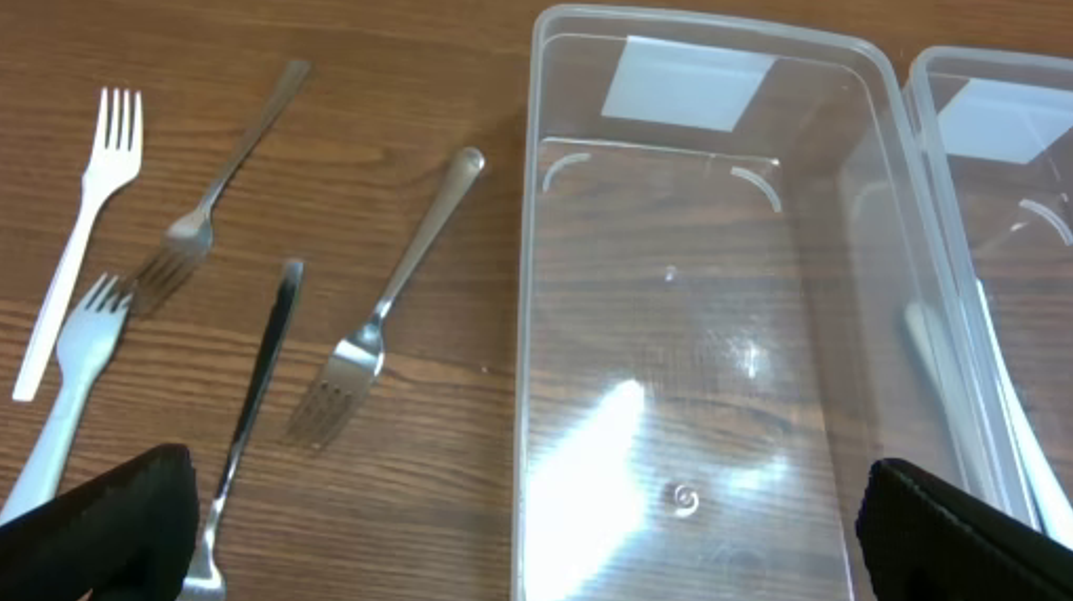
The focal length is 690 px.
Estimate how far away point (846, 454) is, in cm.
35.2
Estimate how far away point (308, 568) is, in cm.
29.8
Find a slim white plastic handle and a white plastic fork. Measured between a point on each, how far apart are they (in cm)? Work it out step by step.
Slim white plastic handle: pixel (70, 265), depth ≈ 34.7 cm
White plastic fork: pixel (116, 150), depth ≈ 37.9 cm
Offset in the image plane ≈ 6.4 cm
Depth offset = 37.9 − 34.7 = 3.2 cm
Total distance = √(offset in the image plane² + depth offset²) = √(6.4² + 3.2²) = 7.2 cm
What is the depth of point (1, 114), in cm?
38.3
